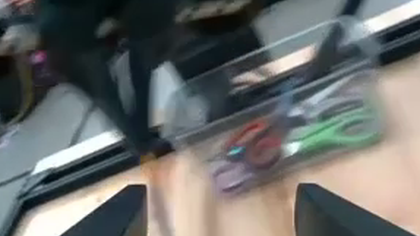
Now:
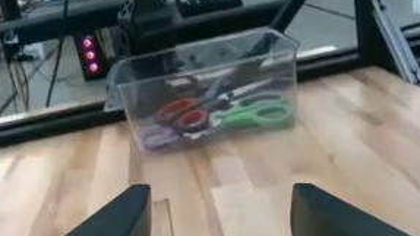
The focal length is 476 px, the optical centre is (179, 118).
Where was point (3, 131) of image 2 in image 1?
[82, 169]
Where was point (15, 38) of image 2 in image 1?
hidden
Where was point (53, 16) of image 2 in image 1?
hidden
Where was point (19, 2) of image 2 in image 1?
hidden
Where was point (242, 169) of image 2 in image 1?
hidden
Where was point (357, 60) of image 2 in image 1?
out of view
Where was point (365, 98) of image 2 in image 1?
out of view
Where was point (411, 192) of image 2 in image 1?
out of view
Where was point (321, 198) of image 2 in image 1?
on the gripper
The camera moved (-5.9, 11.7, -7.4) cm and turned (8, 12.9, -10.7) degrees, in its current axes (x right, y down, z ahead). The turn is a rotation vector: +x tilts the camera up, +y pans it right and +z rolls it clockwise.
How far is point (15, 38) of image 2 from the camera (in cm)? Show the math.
In image 1: hidden, so can't triangulate
Depth by eye ≈ 122.0 cm
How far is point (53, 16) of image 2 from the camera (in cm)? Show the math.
In image 1: hidden, so can't triangulate
Depth by eye ≈ 119.2 cm
